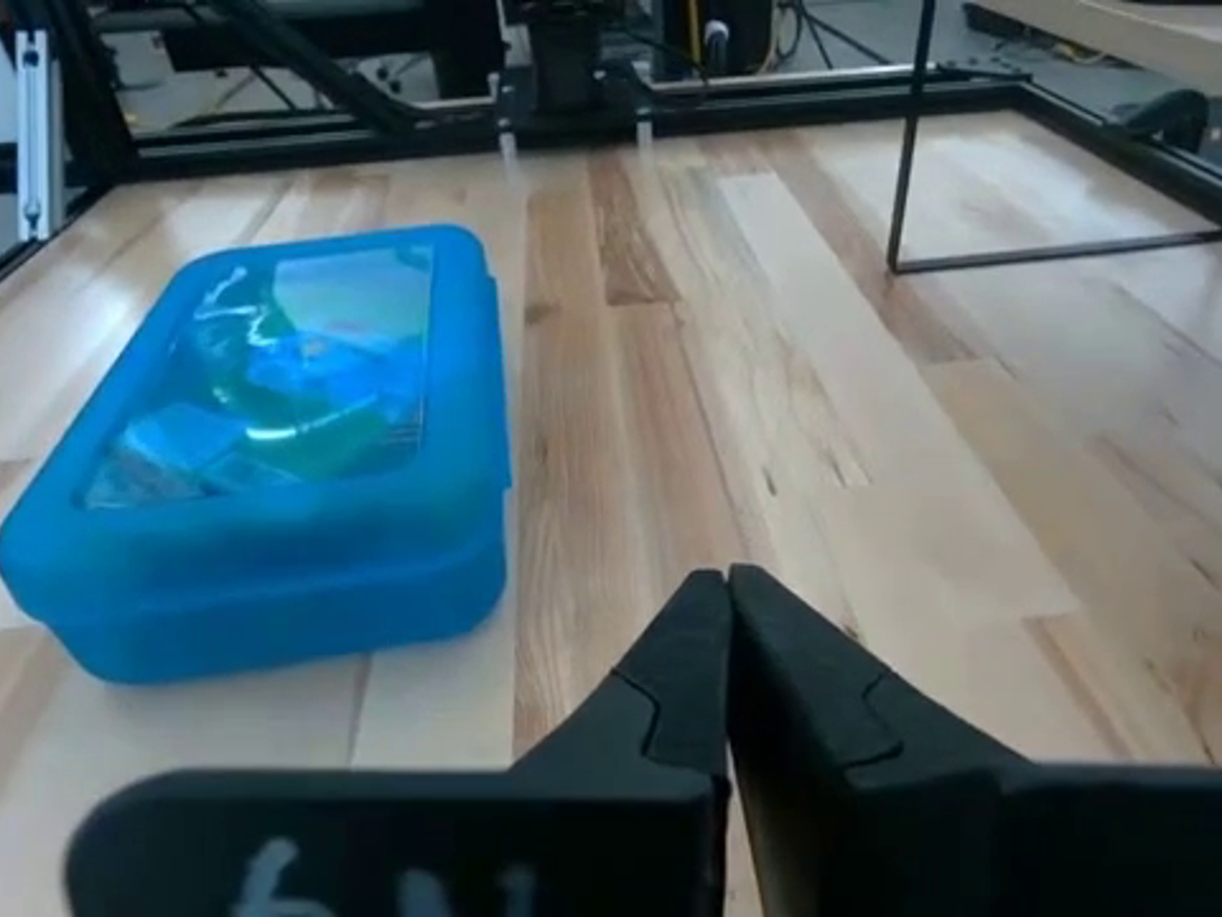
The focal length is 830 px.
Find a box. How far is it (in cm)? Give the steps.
Pixel: (253, 526)
Endpoints: (30, 486), (505, 427)
Apparent span = √((505 − 30)² + (486 − 427)²) = 479 px
True span ≈ 13.4 cm
Depth = focal length × true span ÷ apparent span = 830 × 13.4 ÷ 479 = 23.2 cm
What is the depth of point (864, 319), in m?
0.41
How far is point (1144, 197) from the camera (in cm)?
51.9
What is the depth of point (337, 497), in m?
0.22
